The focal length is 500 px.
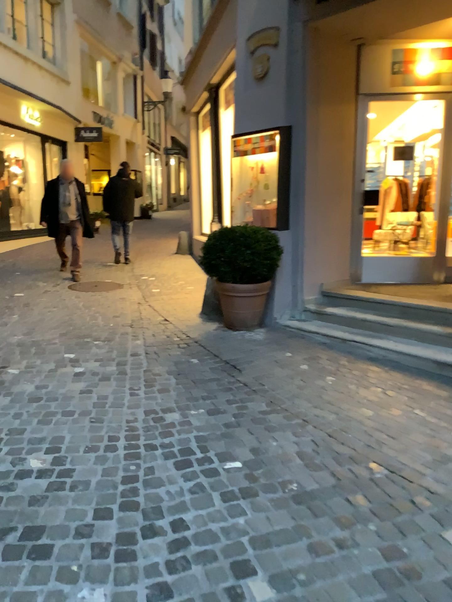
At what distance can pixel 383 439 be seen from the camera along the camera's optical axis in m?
2.71

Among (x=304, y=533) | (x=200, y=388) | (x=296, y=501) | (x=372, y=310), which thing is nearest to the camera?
(x=304, y=533)

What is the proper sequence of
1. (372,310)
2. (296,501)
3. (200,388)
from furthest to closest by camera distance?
(372,310), (200,388), (296,501)

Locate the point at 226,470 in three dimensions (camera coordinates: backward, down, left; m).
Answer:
(-2.37, 0.84, 0.00)

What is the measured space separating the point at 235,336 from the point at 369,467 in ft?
7.47

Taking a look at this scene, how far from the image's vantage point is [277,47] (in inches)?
187

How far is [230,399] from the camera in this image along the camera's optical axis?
3201 millimetres

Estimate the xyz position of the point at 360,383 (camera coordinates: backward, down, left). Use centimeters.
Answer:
(-351, 63, -95)

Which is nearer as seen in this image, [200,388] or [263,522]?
[263,522]

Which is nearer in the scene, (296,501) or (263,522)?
(263,522)

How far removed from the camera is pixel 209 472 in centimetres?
235

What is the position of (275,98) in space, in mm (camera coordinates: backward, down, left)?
(-4773, -1880, -484)

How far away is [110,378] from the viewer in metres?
3.48

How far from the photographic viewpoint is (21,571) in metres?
1.71

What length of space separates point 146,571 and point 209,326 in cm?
318

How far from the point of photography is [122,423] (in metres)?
2.82

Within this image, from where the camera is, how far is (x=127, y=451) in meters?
2.52

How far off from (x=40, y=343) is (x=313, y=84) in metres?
3.50

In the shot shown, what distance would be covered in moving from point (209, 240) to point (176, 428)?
226cm

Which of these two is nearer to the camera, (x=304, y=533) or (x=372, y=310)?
(x=304, y=533)

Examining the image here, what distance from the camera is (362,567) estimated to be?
1.77 m

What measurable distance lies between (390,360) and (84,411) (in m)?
2.35

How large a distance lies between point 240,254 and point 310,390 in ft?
5.15
